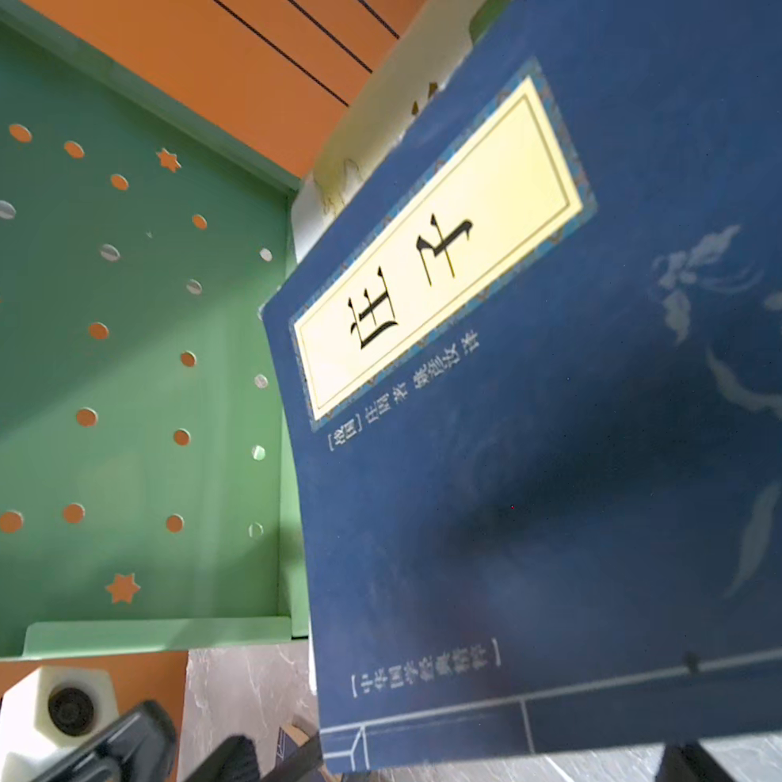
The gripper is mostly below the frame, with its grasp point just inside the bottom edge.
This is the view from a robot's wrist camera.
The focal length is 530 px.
Question: Which way to the navy yellow-labelled book near (699,409) from the tool tip, left or right?
A) left
B) right
Answer: B

Question: In the eye-in-hand camera, how far vertically is the navy yellow-labelled book near (699,409) from the gripper's approach line?
A) 0.056 metres down
B) 0.056 metres up
Answer: B

Question: How much reach is still needed along the approach axis to get level with the navy yellow-labelled book near (699,409) (meters)?
Answer: 0.020 metres.

